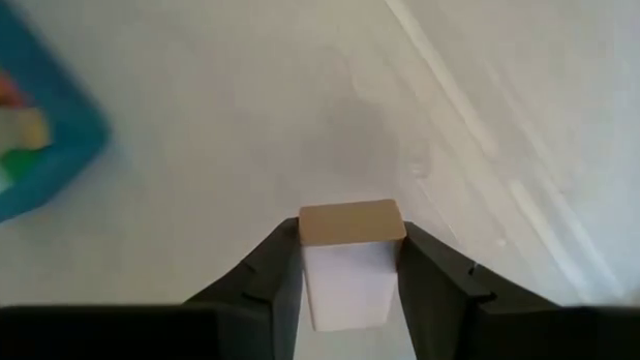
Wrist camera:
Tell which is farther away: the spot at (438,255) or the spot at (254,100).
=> The spot at (254,100)
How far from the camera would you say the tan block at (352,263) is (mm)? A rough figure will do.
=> Approx. 94mm
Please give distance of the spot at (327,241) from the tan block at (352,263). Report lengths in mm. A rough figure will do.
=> Approx. 11mm
